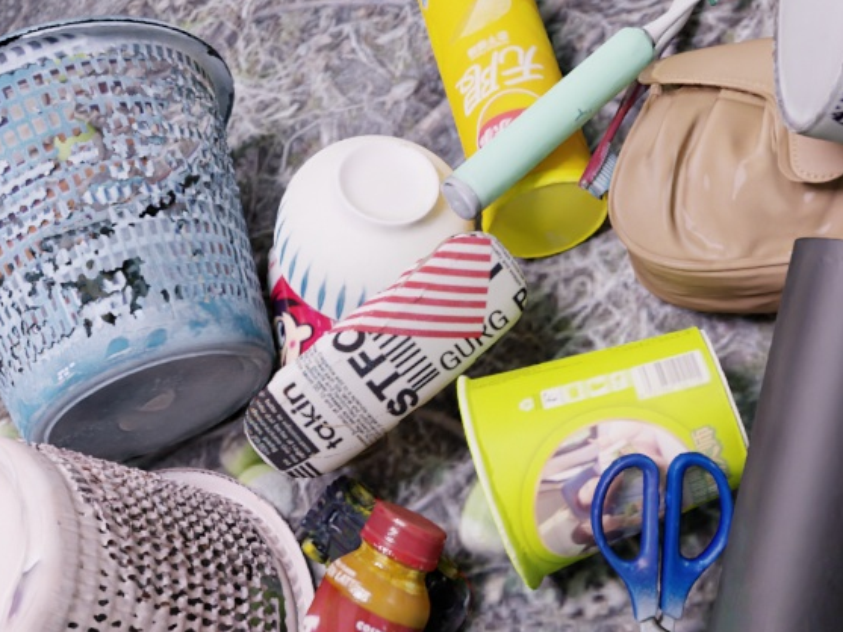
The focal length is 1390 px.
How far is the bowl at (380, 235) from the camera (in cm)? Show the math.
Edges: (270, 286), (445, 162)
True size ≈ 12.1 cm
Size in pixels = √((445 − 270)² + (286 − 162)²) = 214 px
Depth = focal length × true size ÷ size in pixels = 1390 × 12.1 ÷ 214 = 78.6 cm
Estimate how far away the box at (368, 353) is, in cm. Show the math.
Edges: (261, 456), (513, 257)
True size ≈ 16.8 cm
Size in pixels = √((513 − 261)² + (456 − 257)²) = 321 px
Depth = focal length × true size ÷ size in pixels = 1390 × 16.8 ÷ 321 = 72.7 cm
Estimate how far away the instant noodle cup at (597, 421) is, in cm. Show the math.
Edges: (482, 488), (732, 397)
True size ≈ 13.0 cm
Size in pixels = √((732 − 482)² + (488 − 397)²) = 266 px
Depth = focal length × true size ÷ size in pixels = 1390 × 13.0 ÷ 266 = 67.9 cm
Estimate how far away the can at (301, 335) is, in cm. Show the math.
Edges: (292, 288), (362, 461)
True size ≈ 10.8 cm
Size in pixels = √((362 − 292)² + (461 − 288)²) = 187 px
Depth = focal length × true size ÷ size in pixels = 1390 × 10.8 ÷ 187 = 80.3 cm
